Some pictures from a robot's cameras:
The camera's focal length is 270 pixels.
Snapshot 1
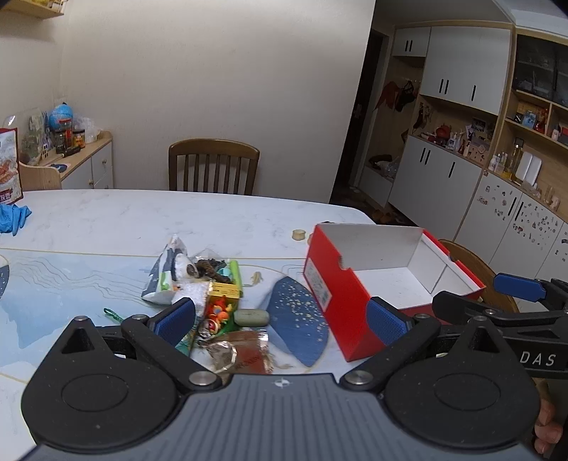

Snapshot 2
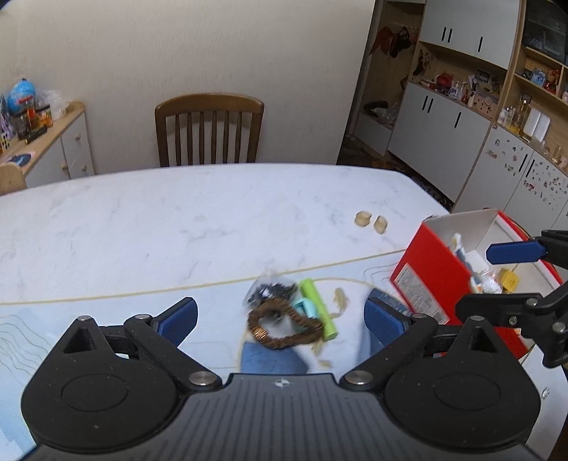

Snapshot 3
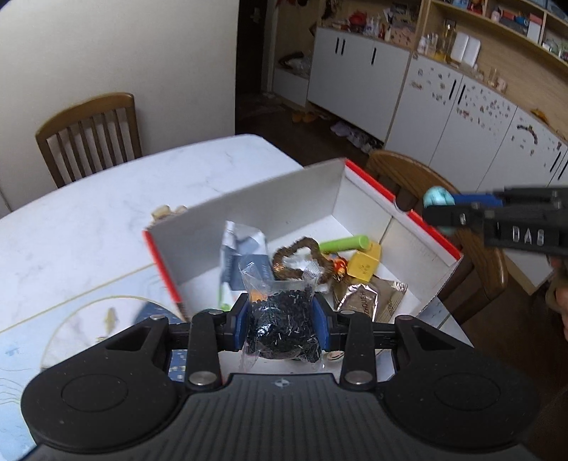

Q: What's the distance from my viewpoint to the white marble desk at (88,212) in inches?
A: 15.3 in.
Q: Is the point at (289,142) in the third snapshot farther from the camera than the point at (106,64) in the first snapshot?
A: Yep.
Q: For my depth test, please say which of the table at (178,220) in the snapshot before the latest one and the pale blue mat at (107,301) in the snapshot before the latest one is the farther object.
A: The table.
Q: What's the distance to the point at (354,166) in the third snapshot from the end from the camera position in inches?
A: 128.9 in.
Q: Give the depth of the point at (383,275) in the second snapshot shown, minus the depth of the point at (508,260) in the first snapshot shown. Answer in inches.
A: -40.1 in.
